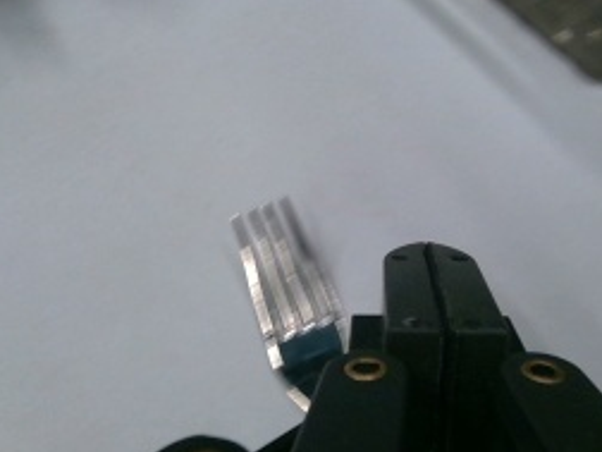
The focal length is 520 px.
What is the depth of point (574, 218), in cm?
17.6
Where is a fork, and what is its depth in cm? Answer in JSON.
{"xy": [297, 304], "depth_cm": 16.9}
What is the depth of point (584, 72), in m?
0.21
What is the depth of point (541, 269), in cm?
16.8
